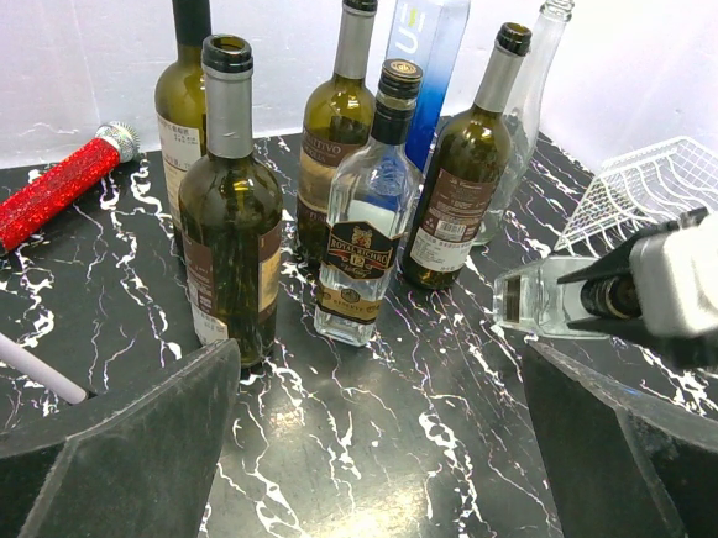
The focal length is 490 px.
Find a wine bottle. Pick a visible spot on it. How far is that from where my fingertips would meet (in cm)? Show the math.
Where the fingertips would meet: pixel (380, 353), depth ≈ 14.9 cm
Wine bottle: pixel (473, 147), depth ≈ 45.4 cm
Ahead = object depth - fingertip depth = 45.4 - 14.9 = 30.5 cm
Right of the fingertips ≈ 8.4 cm
Down from the fingertips ≈ -15.6 cm
Total distance = √(ahead² + right² + down²) = √(30.5² + 8.4² + (-15.6)²) = 35.3 cm
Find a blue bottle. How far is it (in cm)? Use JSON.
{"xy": [429, 24], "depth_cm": 48.3}
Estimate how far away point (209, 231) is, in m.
0.336
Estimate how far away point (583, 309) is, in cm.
34.2
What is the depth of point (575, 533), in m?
0.110
